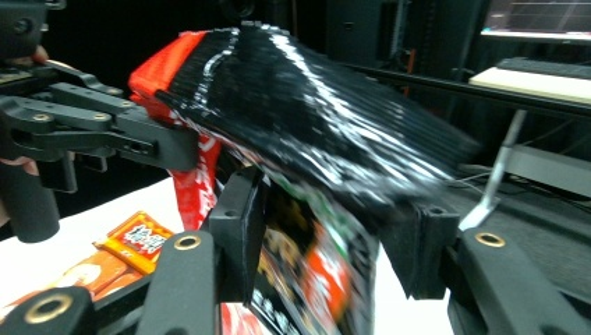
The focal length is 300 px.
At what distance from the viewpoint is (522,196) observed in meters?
1.72

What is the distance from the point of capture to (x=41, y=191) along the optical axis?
190 millimetres

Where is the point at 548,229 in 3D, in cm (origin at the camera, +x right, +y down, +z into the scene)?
(124.8, 30.5, 148.1)

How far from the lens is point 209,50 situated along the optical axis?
13.7 centimetres

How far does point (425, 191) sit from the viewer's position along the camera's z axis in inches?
2.70

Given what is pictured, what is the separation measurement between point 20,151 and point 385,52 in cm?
199.3

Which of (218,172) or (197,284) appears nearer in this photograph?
(197,284)

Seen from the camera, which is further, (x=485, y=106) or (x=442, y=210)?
(x=485, y=106)

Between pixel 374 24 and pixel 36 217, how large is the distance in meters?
1.50

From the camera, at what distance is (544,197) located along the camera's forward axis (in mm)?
1712

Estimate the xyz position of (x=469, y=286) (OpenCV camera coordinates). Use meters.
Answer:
(0.037, 0.025, 0.064)

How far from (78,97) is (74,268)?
0.33 m

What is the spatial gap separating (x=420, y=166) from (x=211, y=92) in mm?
88

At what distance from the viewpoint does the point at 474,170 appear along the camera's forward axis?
192.9 centimetres

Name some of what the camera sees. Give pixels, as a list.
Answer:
- blurred bag (314, 117)

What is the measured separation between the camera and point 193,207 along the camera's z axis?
0.562 ft

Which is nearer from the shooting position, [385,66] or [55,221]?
[55,221]

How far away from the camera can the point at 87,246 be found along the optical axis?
0.46 meters
